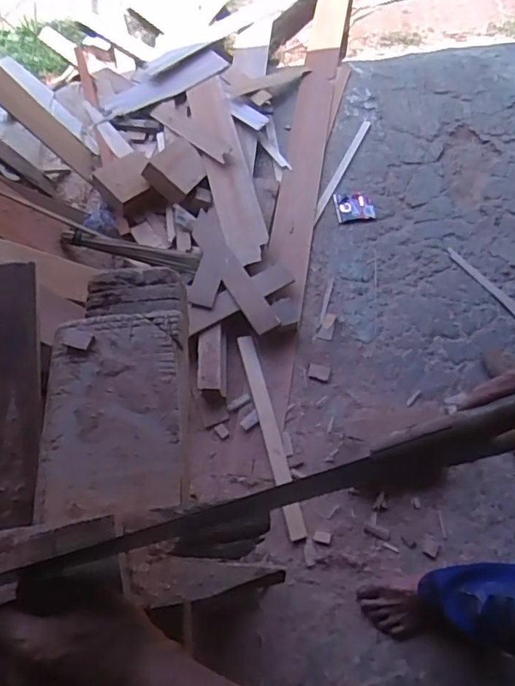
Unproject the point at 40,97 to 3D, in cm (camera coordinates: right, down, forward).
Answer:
(-58.9, -67.9, 154.1)

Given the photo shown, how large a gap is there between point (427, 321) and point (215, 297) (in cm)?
52.4

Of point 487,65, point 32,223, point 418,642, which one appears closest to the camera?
point 418,642

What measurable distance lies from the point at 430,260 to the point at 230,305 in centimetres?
53.5

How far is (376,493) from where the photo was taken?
3.872ft

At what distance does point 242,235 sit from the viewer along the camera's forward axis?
4.486 ft

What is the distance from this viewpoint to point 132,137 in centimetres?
154.2

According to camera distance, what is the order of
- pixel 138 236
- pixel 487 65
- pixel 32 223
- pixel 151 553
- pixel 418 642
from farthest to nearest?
1. pixel 487 65
2. pixel 138 236
3. pixel 32 223
4. pixel 418 642
5. pixel 151 553

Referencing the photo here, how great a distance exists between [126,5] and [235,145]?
85.3 cm

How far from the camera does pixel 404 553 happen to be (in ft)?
3.739

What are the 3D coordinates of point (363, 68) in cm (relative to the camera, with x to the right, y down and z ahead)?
(33.5, -86.4, 165.3)

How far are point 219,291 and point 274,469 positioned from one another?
0.434m

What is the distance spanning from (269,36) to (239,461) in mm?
1368

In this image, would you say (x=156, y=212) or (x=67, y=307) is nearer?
(x=67, y=307)

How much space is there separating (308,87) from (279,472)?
1.129m

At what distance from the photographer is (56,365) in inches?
23.75

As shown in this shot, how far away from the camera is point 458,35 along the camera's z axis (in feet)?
5.836

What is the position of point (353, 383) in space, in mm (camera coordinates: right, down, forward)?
(227, 92, 1277)

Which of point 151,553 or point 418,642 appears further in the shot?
point 418,642

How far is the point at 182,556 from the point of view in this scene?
1.620 ft

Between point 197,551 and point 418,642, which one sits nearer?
point 197,551

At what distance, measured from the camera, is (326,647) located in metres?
1.086

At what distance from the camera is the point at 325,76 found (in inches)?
64.59
